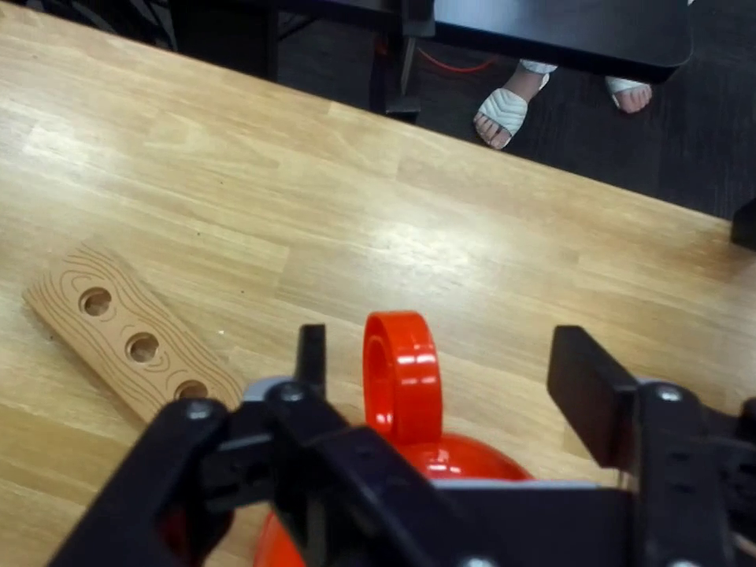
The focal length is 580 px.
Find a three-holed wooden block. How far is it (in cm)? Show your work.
Position in the image: (97, 305)
Edges: (101, 378), (169, 310)
Span in the image = √((169 − 101)² + (378 − 310)²) = 96 px
True span ≈ 3.8 cm
Depth = focal length × true span ÷ span in the image = 580 × 3.8 ÷ 96 = 23.0 cm
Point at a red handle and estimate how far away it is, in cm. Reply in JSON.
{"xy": [402, 380], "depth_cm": 16.6}
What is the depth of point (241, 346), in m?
0.25
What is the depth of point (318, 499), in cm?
10.1
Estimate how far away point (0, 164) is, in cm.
27.4
